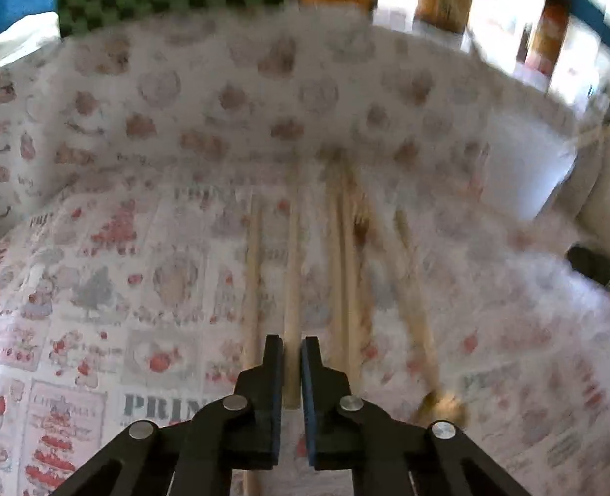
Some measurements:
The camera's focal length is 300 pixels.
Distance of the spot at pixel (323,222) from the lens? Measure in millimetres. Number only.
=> 220
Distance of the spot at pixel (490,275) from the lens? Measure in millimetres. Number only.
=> 205
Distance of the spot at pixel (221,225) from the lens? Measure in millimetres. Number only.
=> 206
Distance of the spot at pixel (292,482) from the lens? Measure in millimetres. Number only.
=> 100
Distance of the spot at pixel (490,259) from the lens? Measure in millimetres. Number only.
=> 219
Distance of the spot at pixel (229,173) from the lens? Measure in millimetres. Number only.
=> 254
